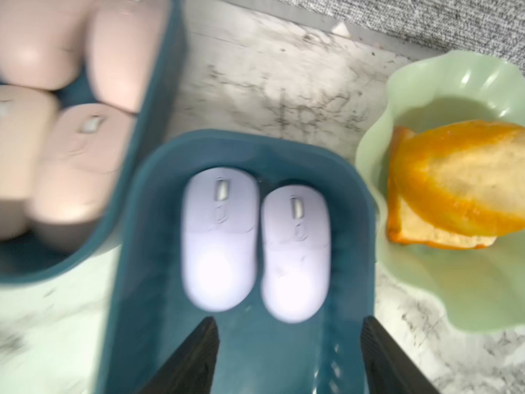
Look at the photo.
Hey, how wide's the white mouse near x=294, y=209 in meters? About 0.054 m.
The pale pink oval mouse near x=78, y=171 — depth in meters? About 0.167 m.
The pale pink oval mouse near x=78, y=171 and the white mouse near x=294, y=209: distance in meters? About 0.160 m.
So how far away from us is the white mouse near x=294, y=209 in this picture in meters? About 0.191 m.
